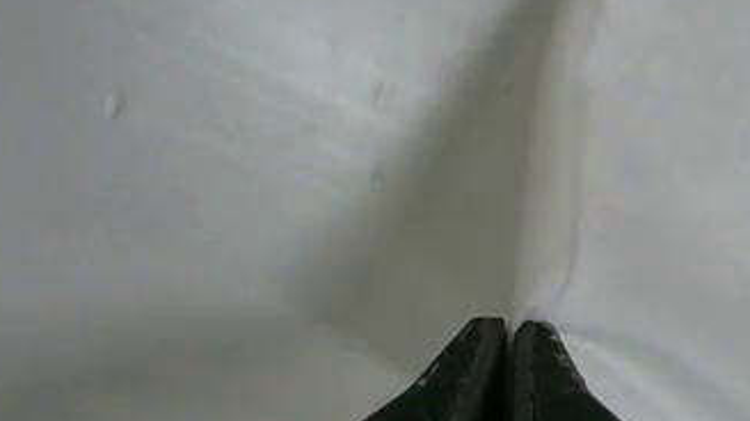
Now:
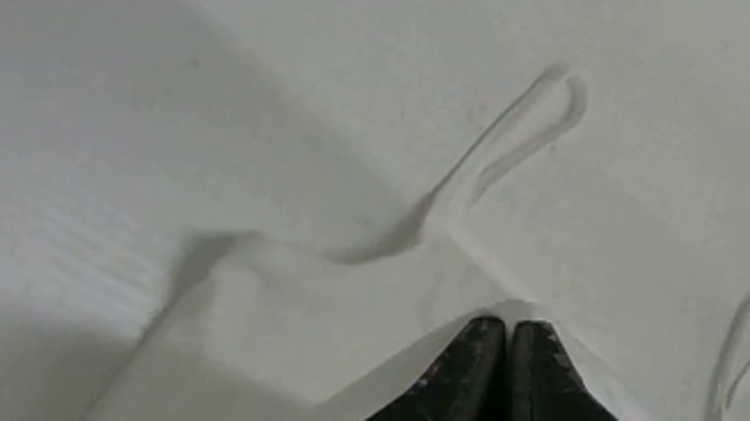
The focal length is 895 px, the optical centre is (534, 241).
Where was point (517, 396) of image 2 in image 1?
on the gripper
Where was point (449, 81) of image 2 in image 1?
out of view
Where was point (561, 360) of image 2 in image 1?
on the gripper
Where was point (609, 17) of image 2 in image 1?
out of view
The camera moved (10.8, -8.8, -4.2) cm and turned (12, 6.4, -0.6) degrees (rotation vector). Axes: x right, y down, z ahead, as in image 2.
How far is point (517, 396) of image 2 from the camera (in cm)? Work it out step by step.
In image 1: it moves with the camera, so can't triangulate
Depth by eye ≈ 11.0 cm
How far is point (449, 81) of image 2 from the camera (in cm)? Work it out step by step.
In image 1: out of view, so can't triangulate
Depth by eye ≈ 34.1 cm
